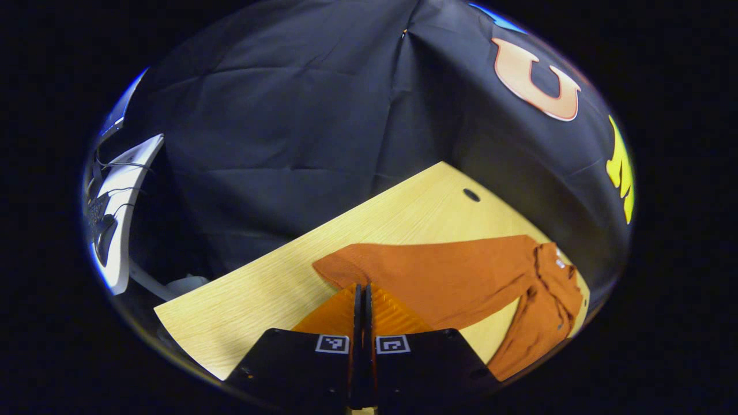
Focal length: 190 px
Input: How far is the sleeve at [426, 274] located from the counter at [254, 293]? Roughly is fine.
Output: Best guess: 8 in.
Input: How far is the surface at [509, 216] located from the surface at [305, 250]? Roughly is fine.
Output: Best guess: 20 in.
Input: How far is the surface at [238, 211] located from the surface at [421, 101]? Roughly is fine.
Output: Best guess: 30 in.
